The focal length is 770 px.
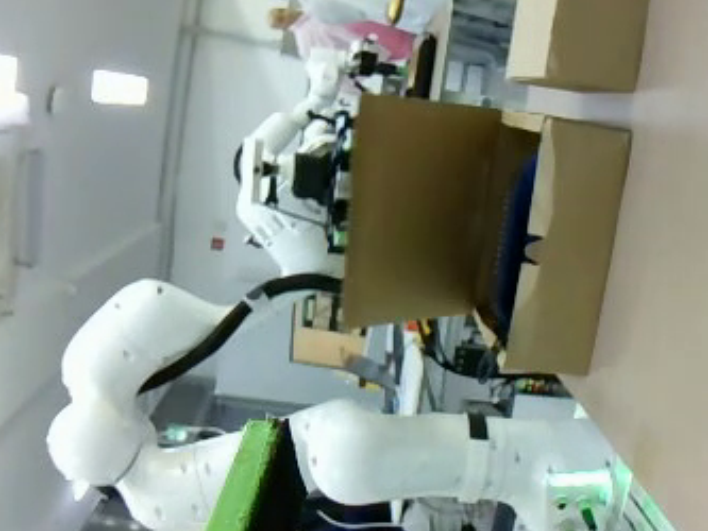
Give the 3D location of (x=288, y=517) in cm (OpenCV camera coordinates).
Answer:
(-1.3, 4.5, 13.6)

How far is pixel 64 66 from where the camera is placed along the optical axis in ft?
12.245

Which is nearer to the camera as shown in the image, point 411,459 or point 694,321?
point 694,321

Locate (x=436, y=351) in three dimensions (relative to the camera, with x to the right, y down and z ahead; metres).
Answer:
(0.276, 0.291, 2.601)

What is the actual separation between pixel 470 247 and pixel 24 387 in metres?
3.369

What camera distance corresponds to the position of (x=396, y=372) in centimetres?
307.1

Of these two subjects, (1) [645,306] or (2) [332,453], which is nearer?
(1) [645,306]

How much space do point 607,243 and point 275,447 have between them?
601 mm

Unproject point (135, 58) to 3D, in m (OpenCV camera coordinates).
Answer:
(-1.458, -1.326, 4.834)

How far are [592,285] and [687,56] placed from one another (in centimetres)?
23.2

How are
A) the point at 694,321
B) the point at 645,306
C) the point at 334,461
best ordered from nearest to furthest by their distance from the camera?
the point at 694,321 → the point at 645,306 → the point at 334,461

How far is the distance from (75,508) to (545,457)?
164.90 inches

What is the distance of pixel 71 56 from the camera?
3779mm

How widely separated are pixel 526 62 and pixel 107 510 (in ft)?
15.400

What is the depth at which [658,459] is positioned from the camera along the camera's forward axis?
1.771 ft

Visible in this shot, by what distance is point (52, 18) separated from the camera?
3.453 meters

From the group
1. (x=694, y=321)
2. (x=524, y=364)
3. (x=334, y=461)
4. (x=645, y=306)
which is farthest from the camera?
(x=334, y=461)

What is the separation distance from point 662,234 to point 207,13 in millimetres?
5732

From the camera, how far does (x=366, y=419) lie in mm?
927

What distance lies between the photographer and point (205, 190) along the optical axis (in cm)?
595.6

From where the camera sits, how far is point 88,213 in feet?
14.401

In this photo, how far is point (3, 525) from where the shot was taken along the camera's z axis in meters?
3.424
